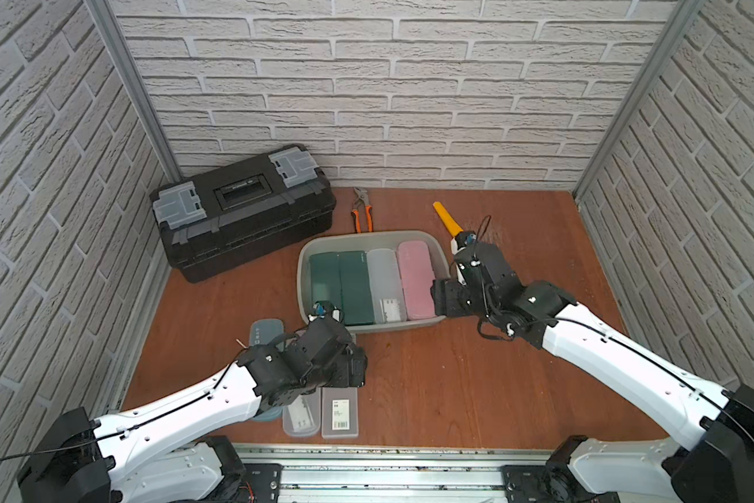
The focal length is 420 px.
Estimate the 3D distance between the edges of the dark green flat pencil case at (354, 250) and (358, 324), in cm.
19.8
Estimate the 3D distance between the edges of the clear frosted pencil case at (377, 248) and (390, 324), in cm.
20.2
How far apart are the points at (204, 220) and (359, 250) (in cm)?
38.1
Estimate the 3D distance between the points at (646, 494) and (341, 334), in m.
0.448
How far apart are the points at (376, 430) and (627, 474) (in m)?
0.429
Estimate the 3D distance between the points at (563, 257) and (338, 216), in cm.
60.5
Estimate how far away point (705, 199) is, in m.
0.817
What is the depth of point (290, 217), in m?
1.006
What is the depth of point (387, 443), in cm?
81.6
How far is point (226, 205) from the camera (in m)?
0.956
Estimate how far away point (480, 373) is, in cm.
90.0
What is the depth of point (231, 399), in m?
0.519
